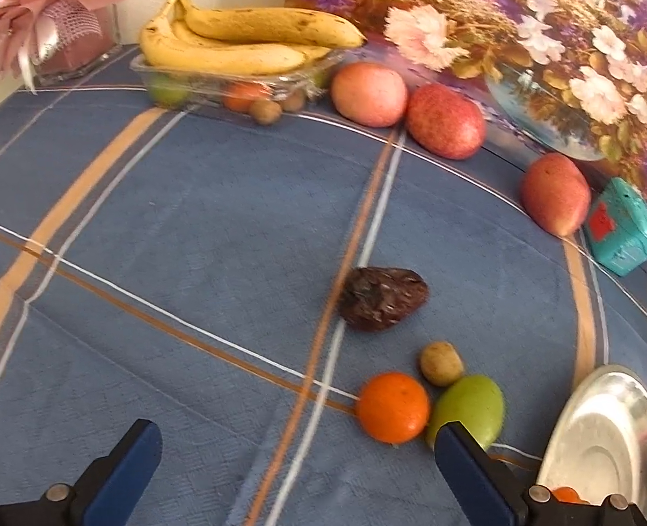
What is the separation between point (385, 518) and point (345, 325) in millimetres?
112

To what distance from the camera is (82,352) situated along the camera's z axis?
0.15m

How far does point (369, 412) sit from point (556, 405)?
0.15m

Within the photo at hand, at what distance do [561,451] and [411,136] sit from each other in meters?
0.31

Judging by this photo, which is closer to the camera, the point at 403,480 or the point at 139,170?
the point at 403,480

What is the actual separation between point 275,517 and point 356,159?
257 millimetres

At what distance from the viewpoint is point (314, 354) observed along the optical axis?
0.17 metres

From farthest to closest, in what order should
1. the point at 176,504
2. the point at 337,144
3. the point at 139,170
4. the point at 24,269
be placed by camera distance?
the point at 337,144 → the point at 139,170 → the point at 24,269 → the point at 176,504

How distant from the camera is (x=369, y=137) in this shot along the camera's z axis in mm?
289

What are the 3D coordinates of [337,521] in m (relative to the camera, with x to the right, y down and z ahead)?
(0.010, 0.127, 0.127)

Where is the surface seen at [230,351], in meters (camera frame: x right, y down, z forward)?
(-0.050, 0.046, 0.167)

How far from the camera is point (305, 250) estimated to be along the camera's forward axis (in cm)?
20.9

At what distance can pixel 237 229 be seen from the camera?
210 mm

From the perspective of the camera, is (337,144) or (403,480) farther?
(337,144)

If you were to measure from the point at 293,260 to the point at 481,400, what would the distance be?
13.6 centimetres

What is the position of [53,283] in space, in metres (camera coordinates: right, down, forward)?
(-0.180, 0.004, 0.167)

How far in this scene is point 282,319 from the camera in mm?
182

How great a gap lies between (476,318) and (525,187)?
168 millimetres

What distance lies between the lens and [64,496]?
44mm

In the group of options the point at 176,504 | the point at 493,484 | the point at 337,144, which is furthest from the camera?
the point at 337,144

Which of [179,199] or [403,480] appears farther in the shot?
[179,199]

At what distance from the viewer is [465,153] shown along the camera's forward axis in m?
0.28

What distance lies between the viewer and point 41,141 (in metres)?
0.25
